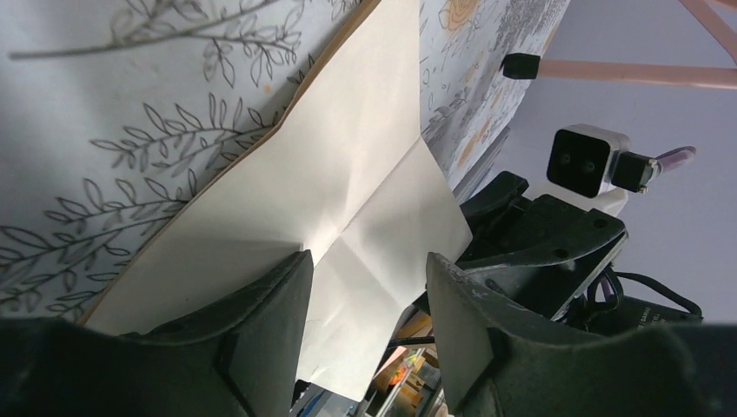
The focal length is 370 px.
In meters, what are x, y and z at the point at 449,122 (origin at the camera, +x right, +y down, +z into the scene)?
(0.052, -0.060, 0.247)

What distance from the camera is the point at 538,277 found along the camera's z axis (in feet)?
0.709

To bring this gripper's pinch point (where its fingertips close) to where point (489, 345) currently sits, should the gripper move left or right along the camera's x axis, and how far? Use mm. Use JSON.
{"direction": "right", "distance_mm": 23}

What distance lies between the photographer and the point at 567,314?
0.847 ft

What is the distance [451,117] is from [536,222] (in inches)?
3.49

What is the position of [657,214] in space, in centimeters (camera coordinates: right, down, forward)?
(43.8, 0.3, 56.4)

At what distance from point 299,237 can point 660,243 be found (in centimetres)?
66.2

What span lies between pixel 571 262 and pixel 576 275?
0.033ft

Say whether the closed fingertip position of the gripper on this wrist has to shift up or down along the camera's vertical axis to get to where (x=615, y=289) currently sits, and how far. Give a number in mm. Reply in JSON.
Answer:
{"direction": "down", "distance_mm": 36}

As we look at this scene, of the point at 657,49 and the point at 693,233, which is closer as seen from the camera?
the point at 657,49

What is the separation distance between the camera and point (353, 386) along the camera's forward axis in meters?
0.216

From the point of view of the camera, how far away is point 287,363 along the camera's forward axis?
0.105 m

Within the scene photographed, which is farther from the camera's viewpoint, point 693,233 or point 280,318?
point 693,233

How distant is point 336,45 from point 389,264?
13.0 cm

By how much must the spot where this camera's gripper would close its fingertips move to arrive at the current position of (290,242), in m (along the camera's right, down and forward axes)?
(-0.026, -0.008, -0.017)

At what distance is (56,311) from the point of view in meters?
0.068

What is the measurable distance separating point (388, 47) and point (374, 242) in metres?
0.098

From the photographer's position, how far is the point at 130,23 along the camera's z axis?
0.054m

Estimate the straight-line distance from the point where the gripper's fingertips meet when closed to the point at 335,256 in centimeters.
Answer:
3.0

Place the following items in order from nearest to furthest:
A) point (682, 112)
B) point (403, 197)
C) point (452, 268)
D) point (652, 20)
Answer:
point (452, 268) < point (403, 197) < point (652, 20) < point (682, 112)

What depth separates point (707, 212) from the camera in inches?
20.68

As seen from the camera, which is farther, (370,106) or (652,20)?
(652,20)

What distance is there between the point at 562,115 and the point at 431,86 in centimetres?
47.0

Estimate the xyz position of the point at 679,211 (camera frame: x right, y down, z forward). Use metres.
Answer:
(0.456, -0.001, 0.545)

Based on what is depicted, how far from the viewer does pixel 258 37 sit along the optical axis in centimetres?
7.5

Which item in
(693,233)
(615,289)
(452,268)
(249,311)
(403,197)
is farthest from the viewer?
(693,233)

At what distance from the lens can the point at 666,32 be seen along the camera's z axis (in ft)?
1.455
